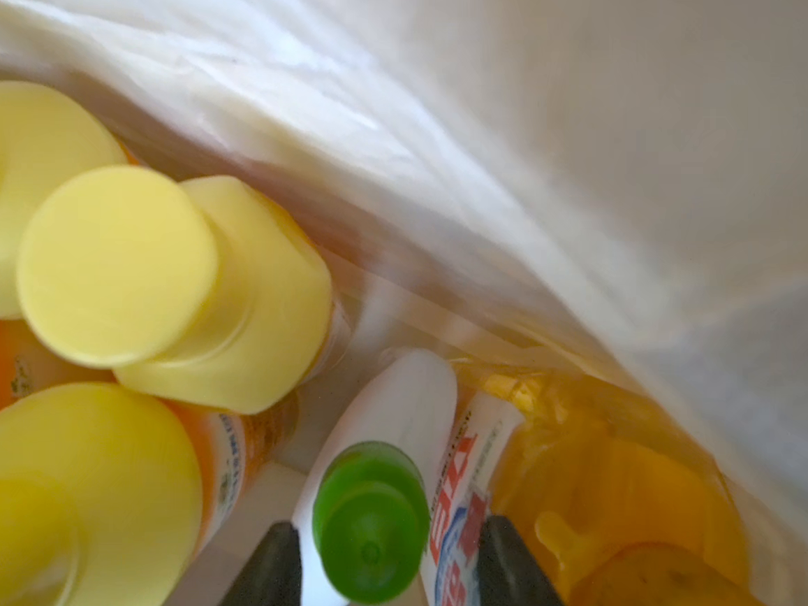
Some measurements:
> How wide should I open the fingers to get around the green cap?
The green cap: about 2.6 cm.
